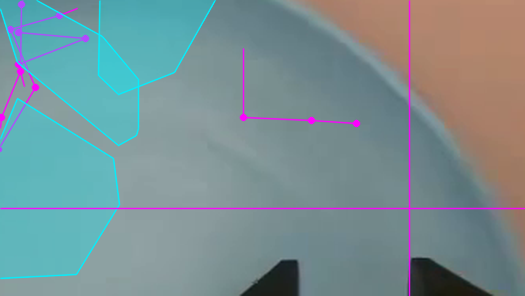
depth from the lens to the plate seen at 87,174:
7 inches
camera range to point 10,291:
7 inches
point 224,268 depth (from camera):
6 inches
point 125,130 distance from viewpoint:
7 inches
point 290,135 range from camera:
6 inches
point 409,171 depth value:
6 inches
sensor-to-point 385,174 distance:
6 inches
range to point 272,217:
6 inches
